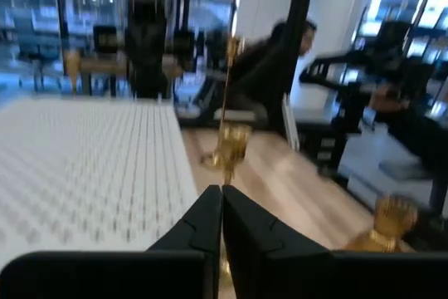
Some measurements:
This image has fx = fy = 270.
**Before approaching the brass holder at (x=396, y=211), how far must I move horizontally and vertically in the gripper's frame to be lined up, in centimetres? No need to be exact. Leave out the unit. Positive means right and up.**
(21, -11)

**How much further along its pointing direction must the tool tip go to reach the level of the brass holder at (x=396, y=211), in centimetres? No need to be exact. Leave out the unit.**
16

